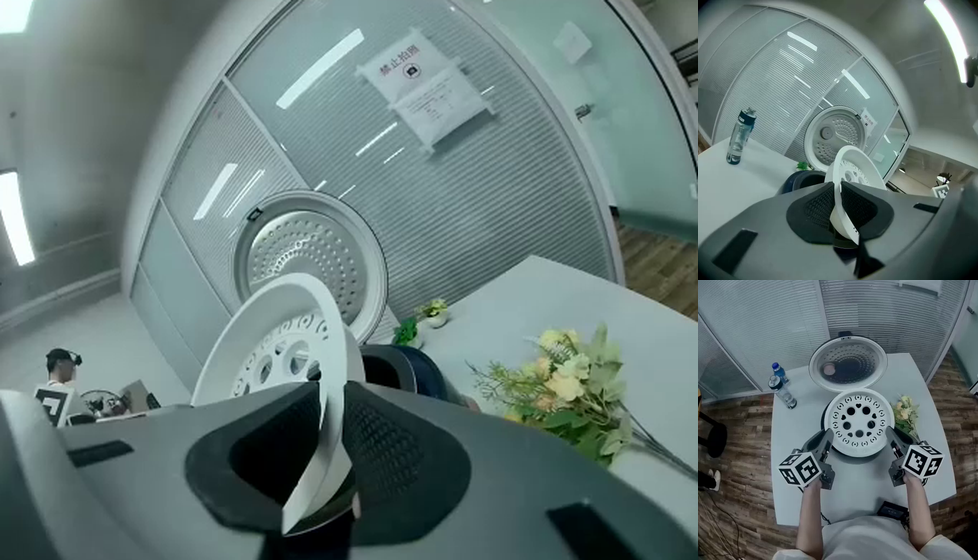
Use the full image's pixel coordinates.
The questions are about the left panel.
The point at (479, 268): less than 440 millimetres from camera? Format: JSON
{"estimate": false}
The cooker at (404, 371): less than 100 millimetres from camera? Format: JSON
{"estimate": false}
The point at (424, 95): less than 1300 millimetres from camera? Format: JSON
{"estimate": true}
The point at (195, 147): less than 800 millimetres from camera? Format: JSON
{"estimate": false}
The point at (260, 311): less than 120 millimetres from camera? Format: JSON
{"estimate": false}
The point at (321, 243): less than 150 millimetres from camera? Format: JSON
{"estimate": false}
